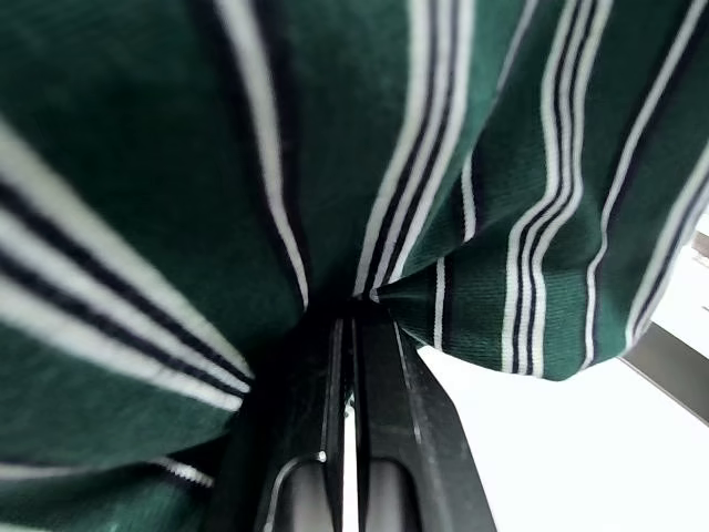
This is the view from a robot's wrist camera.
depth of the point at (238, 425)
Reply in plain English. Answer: In this image, the depth of the point at (238, 425) is roughly 61 millimetres.
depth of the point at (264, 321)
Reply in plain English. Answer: In this image, the depth of the point at (264, 321) is roughly 69 millimetres.
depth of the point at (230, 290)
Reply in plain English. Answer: In this image, the depth of the point at (230, 290) is roughly 61 millimetres.
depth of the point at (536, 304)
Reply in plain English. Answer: In this image, the depth of the point at (536, 304) is roughly 87 millimetres.
